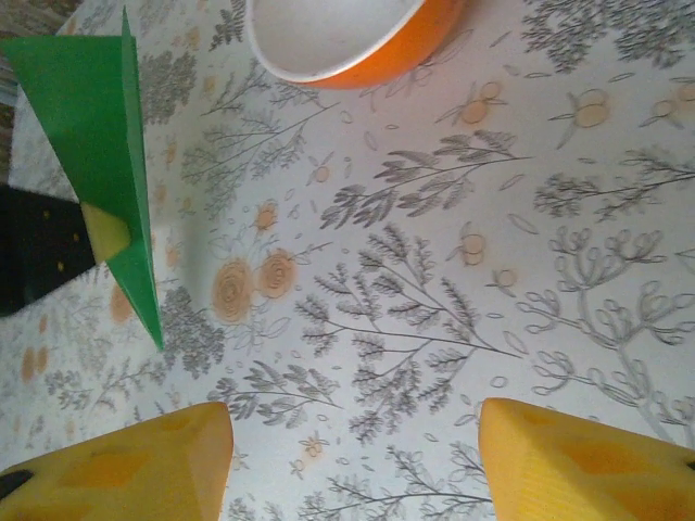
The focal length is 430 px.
[request] How far are the fingers' ends from the plane? Roughly is fine.
[reply] around 24 cm
[request] Across and up/down, how far is the bowl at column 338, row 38 from where the TCP is pointing? Roughly is fine.
[reply] 1 cm left, 8 cm up
[request] If the end effector travels 8.5 cm straight along where it's pointed, does it stop short of the bowl?
[reply] yes
